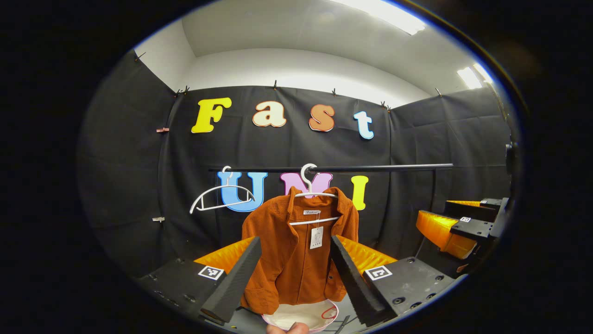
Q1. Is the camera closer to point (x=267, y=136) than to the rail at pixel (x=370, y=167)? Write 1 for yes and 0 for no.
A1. 0

